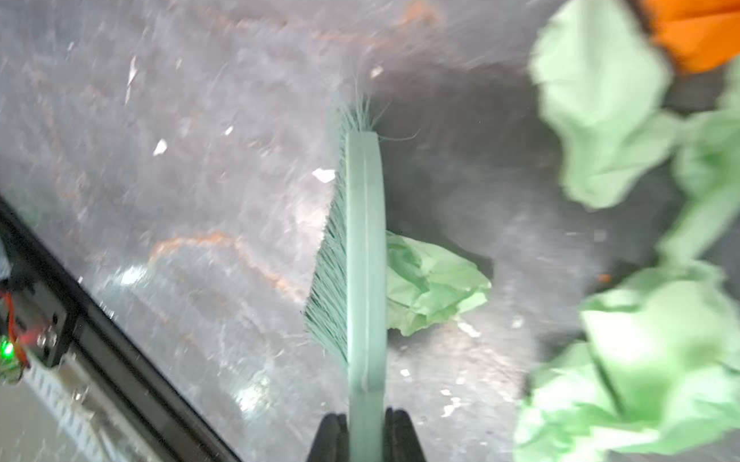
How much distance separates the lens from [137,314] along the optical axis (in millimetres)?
274

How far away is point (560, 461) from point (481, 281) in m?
0.074

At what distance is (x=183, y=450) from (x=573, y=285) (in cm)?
27.9

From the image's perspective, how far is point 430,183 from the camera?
0.582 ft

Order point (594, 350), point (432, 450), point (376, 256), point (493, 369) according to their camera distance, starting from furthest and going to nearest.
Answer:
point (432, 450) > point (493, 369) > point (594, 350) > point (376, 256)

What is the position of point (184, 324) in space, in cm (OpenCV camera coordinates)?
(-12.5, 5.8, 25.7)

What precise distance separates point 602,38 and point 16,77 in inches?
14.87

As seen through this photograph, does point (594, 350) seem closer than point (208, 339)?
Yes

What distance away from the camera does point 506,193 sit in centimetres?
16.6

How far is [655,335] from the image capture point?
0.142 meters

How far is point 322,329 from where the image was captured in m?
0.215

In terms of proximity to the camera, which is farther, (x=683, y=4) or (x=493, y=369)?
(x=493, y=369)

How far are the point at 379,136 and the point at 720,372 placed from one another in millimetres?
156

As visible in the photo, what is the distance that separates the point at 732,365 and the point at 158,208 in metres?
0.295

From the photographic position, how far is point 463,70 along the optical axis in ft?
0.532

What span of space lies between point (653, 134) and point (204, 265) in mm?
237

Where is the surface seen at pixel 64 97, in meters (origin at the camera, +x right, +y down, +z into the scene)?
(-0.214, -0.088, 0.261)

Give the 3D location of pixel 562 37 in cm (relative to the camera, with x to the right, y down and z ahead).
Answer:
(7.2, -6.8, 14.1)

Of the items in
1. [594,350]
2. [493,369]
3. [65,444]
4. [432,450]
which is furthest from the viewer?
[65,444]

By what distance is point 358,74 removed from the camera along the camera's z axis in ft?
0.590

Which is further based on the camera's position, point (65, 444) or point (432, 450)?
point (65, 444)

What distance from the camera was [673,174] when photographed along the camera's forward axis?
0.471 ft

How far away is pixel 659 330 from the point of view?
5.57 inches
